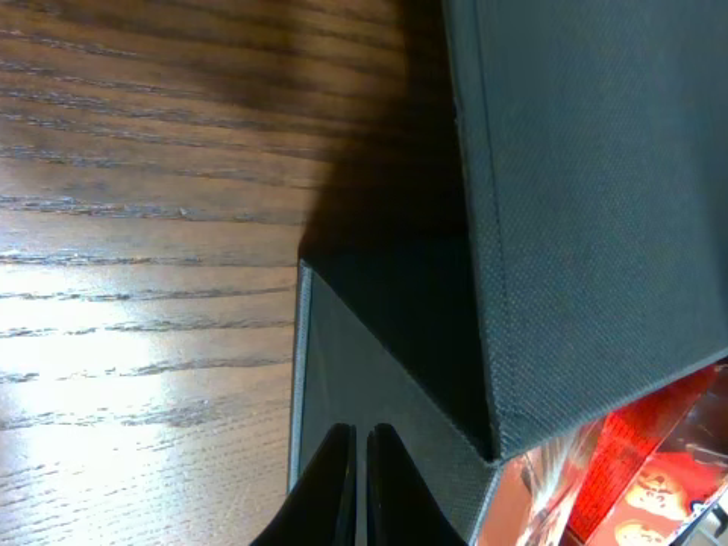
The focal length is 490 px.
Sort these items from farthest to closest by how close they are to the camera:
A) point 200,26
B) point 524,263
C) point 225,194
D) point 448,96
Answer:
point 448,96 → point 225,194 → point 200,26 → point 524,263

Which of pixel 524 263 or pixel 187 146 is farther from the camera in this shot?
pixel 187 146

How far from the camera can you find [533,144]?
8.4 centimetres

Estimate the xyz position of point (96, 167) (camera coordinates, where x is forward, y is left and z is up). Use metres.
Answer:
(0.106, 0.058, 0.023)

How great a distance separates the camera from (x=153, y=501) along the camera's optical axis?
0.16 m

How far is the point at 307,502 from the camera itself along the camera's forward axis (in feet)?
0.21

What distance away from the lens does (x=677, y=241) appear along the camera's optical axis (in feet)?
0.34

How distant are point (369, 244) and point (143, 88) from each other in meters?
0.08

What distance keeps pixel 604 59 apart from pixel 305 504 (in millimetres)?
95

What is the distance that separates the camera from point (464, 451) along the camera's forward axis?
3.35 inches

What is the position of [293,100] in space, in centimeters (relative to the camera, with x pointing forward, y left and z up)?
(12.1, 1.7, 4.2)

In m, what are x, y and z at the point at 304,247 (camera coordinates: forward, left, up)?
(0.144, 0.018, 0.007)

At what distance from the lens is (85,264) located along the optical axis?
114 millimetres

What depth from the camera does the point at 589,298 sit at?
8.9cm

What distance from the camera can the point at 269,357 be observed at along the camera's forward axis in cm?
15.7

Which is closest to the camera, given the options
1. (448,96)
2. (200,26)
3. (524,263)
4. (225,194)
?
(524,263)

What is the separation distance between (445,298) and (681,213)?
0.186 feet

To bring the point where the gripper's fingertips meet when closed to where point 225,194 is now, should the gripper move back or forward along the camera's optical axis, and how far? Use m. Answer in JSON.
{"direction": "forward", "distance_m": 0.029}

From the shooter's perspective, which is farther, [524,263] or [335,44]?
[335,44]

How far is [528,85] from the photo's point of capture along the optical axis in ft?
0.28

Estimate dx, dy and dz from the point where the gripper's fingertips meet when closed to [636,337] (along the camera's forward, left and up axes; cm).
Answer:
(0.0, -5.5, 2.1)

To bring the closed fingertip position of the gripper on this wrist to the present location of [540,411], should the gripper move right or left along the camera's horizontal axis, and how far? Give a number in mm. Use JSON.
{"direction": "right", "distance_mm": 32}

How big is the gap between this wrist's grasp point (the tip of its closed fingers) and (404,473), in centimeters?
2.6

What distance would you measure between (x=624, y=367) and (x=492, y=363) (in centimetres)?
3.3

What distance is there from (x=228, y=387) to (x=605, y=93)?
129 mm

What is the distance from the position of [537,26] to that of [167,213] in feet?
0.29
